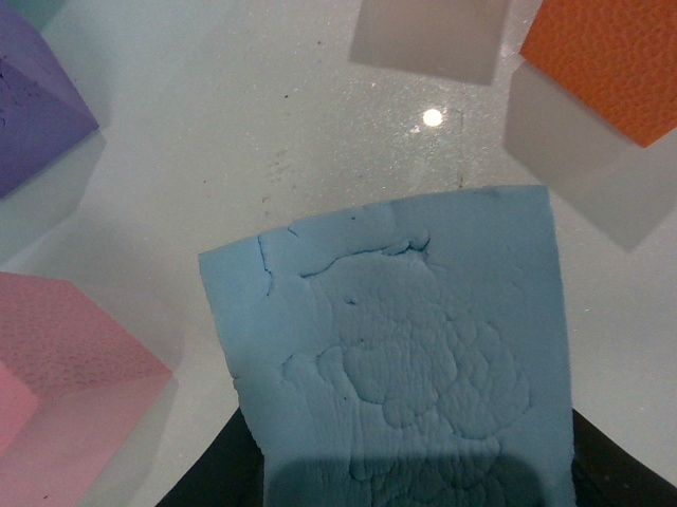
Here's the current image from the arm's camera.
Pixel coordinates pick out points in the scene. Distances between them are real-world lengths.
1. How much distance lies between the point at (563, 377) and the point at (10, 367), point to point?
approx 125 mm
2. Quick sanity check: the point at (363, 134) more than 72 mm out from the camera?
yes
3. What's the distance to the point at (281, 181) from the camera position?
Roughly 176 mm from the viewpoint.
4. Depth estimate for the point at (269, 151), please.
It's 179 mm away.
